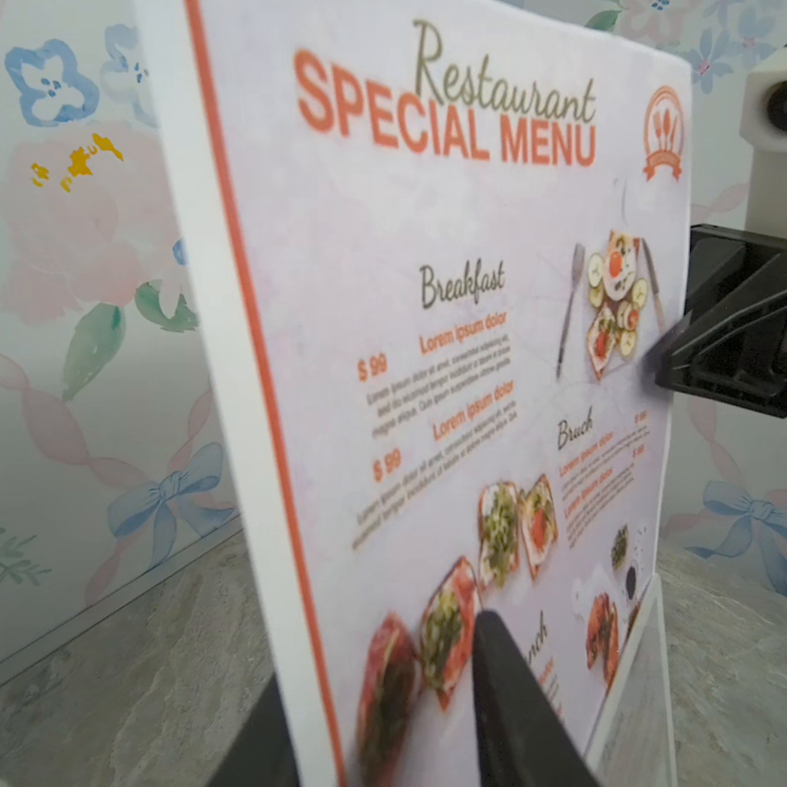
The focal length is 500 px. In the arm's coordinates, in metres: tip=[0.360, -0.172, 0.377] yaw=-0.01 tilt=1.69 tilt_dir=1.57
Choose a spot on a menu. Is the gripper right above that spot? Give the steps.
Menu: at (431, 152)
Going straight down, the gripper lands at: (404, 630)
Error right in the picture ≈ -0.004 m
Error up in the picture ≈ 0.018 m
Picture right, in the arm's axes = (cos(yaw), sin(yaw)) = (cos(-0.01), sin(-0.01)) = (1.000, -0.010)
Picture up, in the arm's axes = (-sin(yaw), cos(yaw)) = (0.010, 1.000)
Move = error right * picture right + error up * picture up = -0.004 * (1.000, -0.010) + 0.018 * (0.010, 1.000) = (-0.004, 0.018) m
Target = tip + move = (0.360, -0.172) + (-0.004, 0.018) = (0.356, -0.154) m
Distance to move = sqrt((-0.004)^2 + 0.018^2) = 0.018 m
Lined up (within 0.02 m)? 0.018 < 0.02, so yes
